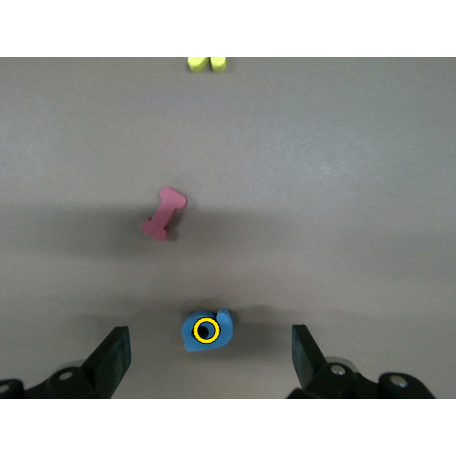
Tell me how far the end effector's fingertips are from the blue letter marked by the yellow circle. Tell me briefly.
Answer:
1.8 cm from the fingertips.
